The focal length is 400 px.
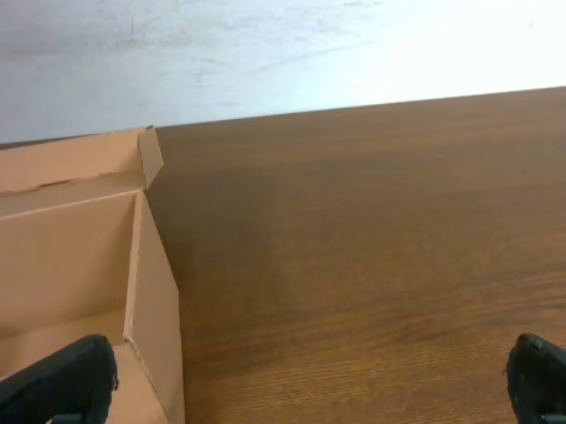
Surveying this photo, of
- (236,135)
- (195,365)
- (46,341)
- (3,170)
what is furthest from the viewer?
(236,135)

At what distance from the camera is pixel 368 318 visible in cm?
29.8

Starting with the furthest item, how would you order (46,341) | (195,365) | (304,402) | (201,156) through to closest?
(201,156) > (46,341) > (195,365) > (304,402)

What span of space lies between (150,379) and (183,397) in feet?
0.262

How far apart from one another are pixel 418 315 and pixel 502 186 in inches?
8.14

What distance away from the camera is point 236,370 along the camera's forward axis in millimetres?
276

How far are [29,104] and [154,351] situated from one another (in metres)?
0.527

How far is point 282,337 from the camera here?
0.960 feet

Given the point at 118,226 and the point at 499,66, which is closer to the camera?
the point at 118,226

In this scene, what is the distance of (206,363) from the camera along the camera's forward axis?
28.2 cm

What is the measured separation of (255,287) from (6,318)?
18.2 centimetres

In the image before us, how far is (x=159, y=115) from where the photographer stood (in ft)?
2.002

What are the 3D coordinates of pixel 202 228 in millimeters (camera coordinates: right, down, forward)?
(-78, 17, 405)

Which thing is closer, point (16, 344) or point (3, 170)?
point (16, 344)

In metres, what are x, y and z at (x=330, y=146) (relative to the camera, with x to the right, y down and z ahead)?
(0.063, -0.084, 0.518)

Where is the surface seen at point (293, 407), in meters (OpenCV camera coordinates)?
(0.007, 0.122, 0.251)

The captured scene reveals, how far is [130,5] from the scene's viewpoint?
523mm

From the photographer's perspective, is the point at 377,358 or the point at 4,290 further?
the point at 4,290

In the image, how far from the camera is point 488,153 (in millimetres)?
471

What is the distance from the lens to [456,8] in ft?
1.761

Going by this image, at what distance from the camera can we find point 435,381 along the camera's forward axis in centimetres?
25.2

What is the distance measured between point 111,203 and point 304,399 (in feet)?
0.591

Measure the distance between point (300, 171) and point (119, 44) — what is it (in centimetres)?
30.3
